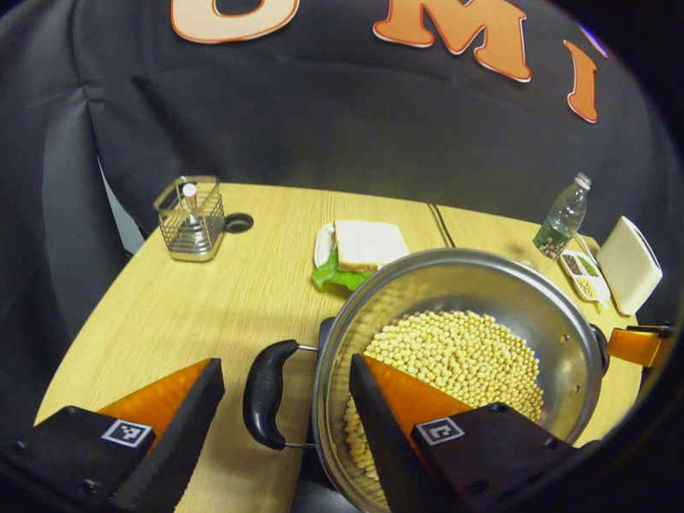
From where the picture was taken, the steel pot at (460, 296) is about 0.286 m away.
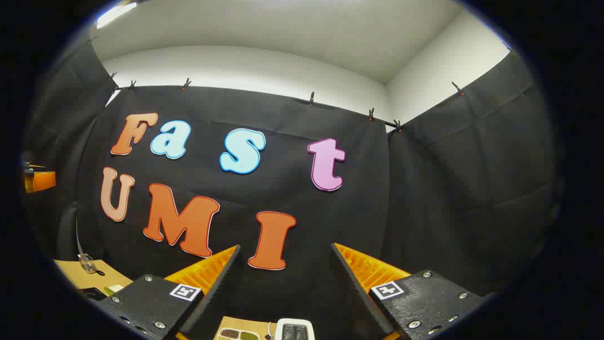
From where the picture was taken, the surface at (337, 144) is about 0.920 m away.
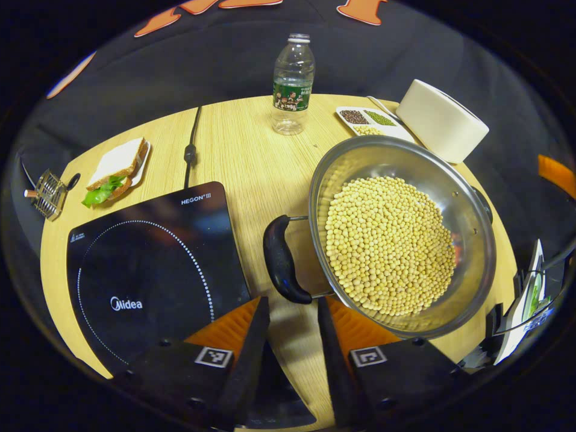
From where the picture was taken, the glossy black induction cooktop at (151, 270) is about 0.130 m away.
